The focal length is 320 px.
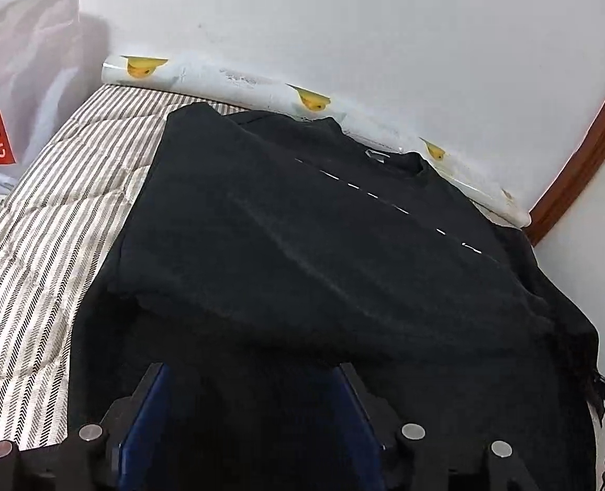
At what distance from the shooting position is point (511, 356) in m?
0.269

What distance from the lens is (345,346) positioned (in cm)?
20.5

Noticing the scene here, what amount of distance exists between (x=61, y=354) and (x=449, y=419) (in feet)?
0.848

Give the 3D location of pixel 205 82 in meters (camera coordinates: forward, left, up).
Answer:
(0.379, 0.120, 0.224)

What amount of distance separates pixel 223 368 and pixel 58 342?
9.7cm

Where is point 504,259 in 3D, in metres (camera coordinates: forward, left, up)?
(0.454, -0.335, -0.012)

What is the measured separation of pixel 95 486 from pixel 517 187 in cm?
87.2

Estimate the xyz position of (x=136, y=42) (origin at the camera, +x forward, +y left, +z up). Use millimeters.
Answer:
(356, 224, 312)

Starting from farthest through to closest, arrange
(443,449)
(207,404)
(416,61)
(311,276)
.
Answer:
(416,61) → (311,276) → (207,404) → (443,449)

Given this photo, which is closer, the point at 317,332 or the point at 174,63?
the point at 317,332

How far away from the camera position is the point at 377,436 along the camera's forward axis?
2.81 inches

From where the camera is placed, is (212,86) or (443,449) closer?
(443,449)

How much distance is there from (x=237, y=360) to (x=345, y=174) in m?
0.262

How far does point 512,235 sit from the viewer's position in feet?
1.631

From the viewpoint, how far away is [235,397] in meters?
0.150

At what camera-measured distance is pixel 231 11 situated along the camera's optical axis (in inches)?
14.15

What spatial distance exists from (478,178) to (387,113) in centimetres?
23.2

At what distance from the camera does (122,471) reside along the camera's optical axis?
52mm

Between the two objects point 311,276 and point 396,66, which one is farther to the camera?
point 396,66

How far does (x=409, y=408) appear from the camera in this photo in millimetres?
188

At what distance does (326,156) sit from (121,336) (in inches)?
11.90

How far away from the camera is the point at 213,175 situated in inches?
9.19

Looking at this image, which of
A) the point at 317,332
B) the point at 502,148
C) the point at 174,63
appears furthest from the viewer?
the point at 502,148
